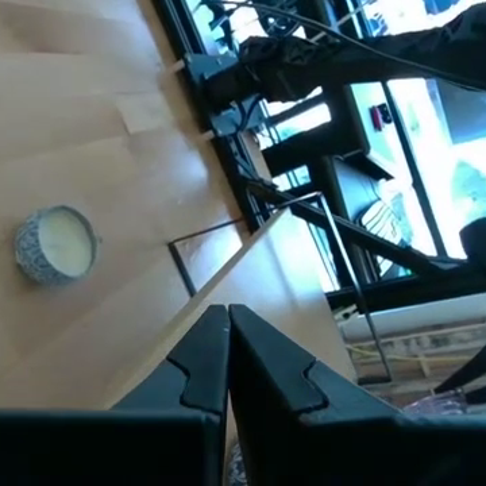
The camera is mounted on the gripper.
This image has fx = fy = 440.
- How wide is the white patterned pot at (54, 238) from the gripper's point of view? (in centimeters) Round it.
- 7cm
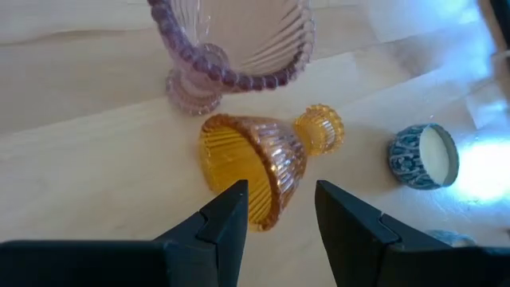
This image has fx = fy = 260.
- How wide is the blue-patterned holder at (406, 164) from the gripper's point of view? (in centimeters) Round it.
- 7cm
